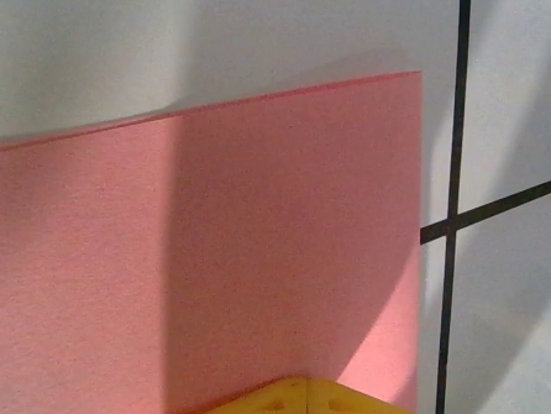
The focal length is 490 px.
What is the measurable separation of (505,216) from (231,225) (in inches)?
3.30

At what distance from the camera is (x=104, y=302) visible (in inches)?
2.60

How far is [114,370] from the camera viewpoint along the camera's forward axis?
69mm

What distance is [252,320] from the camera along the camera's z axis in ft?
0.268

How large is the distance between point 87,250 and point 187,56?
0.094 feet

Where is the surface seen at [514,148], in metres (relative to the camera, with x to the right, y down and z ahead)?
(0.060, -0.015, 0.121)

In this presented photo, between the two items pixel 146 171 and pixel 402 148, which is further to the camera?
pixel 402 148

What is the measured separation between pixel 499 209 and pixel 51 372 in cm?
10.7

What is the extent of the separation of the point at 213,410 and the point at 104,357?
0.020m

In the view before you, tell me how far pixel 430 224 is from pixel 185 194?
0.060 metres

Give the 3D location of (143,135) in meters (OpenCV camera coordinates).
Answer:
(-0.017, -0.009, 0.064)

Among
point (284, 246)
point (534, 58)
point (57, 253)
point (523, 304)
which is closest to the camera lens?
point (57, 253)

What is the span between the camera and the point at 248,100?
2.86 inches

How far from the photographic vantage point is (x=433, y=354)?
0.118 meters

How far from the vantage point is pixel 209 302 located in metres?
0.076

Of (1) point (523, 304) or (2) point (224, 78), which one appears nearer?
(2) point (224, 78)

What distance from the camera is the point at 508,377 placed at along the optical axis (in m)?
0.147

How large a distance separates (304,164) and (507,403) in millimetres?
121

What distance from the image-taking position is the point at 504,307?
0.445 ft

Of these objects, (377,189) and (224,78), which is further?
(377,189)

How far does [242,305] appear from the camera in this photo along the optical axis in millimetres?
80

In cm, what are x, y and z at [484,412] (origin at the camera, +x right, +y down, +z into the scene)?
(6.3, 6.2, 14.2)

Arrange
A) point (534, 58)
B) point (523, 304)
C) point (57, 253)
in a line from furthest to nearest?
point (523, 304), point (534, 58), point (57, 253)
